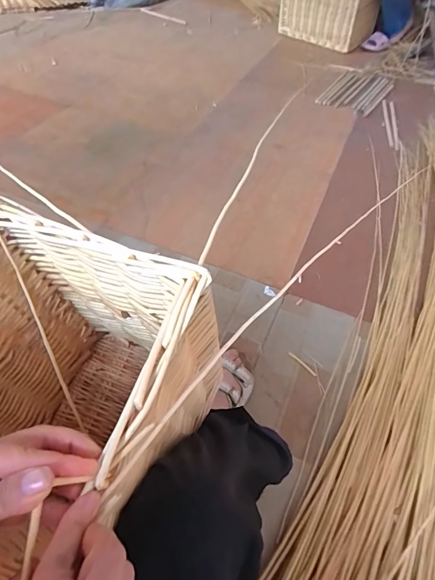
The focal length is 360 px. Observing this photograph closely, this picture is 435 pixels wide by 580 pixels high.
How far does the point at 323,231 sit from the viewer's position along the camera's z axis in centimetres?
109.1

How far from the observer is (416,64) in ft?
5.495

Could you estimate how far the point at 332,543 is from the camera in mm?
587

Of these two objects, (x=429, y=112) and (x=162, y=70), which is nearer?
(x=429, y=112)

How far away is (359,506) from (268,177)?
93.9 centimetres

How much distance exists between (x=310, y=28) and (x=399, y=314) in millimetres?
1713

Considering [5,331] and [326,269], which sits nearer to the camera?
[5,331]

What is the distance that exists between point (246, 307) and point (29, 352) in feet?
1.793

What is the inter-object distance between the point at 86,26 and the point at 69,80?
666 millimetres

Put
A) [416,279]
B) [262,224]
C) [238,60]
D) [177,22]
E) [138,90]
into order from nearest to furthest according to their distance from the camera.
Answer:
[416,279] < [262,224] < [138,90] < [238,60] < [177,22]

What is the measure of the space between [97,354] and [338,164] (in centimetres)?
111.3

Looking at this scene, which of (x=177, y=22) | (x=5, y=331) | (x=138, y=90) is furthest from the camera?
(x=177, y=22)

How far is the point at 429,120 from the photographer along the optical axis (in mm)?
1387

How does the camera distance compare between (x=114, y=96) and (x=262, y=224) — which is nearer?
(x=262, y=224)

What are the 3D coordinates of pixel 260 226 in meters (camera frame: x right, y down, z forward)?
(0.136, -0.199, 1.124)

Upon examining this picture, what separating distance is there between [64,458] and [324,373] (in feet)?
2.200

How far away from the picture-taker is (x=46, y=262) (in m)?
0.408

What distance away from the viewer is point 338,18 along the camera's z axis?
1.727 meters

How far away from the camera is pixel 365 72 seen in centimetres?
166.7

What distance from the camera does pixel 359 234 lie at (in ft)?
3.451

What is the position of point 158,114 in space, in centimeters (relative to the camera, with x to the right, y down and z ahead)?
(-24.7, -73.9, 150.4)

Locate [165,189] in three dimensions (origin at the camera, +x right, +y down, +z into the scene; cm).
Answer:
(-17.8, -34.6, 123.2)

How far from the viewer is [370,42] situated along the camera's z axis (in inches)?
71.89
